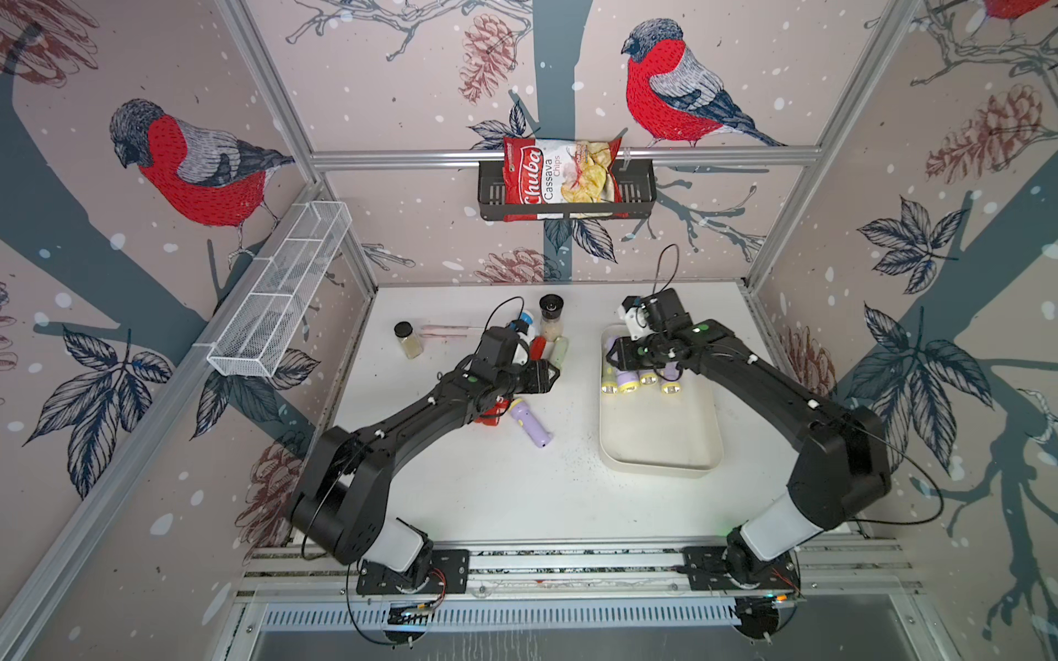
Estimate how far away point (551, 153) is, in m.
0.87
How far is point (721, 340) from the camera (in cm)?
60.1
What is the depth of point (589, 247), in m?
1.19
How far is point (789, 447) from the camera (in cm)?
49.9
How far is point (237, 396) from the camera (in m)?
0.75
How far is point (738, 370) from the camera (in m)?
0.55
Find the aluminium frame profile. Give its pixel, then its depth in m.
(317, 153), 0.941 m
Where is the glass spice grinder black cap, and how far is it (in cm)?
(551, 305), 102.4 cm
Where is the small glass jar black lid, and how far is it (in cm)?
(412, 345), 102.5 cm
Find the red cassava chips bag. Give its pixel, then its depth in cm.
(536, 171), 88.6 cm
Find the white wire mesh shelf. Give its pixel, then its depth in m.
(252, 340), 0.712 m
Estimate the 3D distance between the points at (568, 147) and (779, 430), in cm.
66.8
